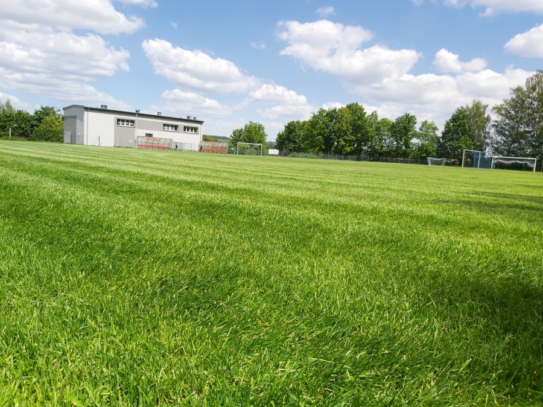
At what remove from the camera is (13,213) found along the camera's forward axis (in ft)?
10.5

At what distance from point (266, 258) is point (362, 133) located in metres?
77.0

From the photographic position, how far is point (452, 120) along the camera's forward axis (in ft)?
224

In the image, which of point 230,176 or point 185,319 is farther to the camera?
point 230,176

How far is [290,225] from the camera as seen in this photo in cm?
352

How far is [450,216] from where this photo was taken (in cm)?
463

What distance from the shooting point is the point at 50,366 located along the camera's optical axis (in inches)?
46.1

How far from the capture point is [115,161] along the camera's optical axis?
493 inches

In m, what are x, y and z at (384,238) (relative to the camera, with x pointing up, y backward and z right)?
(-0.32, -3.18, 1.01)

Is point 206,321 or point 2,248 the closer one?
point 206,321

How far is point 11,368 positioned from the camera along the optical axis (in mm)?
1156

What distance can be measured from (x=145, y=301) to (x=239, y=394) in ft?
2.59

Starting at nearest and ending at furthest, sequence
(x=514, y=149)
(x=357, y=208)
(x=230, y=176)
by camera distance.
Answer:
(x=357, y=208), (x=230, y=176), (x=514, y=149)

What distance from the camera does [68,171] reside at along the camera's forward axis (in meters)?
7.38

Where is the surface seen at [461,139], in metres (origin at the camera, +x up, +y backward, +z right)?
(11.94, -65.88, 35.43)

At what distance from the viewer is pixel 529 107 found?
185ft

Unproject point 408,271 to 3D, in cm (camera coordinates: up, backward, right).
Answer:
(-45, -235, 91)

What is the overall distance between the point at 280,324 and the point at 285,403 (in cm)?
49

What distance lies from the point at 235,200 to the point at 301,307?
322 cm

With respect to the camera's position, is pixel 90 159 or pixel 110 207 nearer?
pixel 110 207

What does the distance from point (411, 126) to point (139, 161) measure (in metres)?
71.6

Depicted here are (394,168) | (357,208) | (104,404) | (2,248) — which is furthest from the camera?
(394,168)

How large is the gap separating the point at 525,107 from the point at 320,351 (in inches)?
2759
